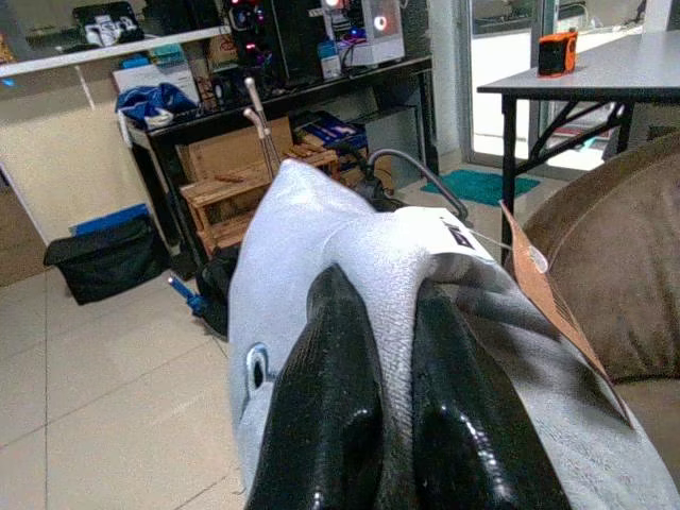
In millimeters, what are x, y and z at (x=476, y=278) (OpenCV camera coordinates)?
(33, 6, 105)

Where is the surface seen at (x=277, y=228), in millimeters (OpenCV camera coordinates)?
(-29, -11, 189)

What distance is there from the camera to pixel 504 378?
63 millimetres

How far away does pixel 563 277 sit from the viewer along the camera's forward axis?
592 mm

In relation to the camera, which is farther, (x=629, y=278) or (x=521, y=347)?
(x=629, y=278)

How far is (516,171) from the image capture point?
111.5 cm

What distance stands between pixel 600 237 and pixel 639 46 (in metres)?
0.824

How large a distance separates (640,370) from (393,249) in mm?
699

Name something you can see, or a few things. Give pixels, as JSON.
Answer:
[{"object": "pale grey fabric pillow", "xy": [320, 243]}]

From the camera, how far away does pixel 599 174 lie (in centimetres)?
62.7

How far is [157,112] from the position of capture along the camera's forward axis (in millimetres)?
1597

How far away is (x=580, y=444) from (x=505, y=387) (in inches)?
1.99

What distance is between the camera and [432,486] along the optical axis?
0.058 meters

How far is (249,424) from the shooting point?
13.0 cm

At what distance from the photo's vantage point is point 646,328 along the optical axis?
592mm

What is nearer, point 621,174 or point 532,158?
point 621,174

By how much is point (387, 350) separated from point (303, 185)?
169 mm

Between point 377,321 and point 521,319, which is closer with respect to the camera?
point 377,321
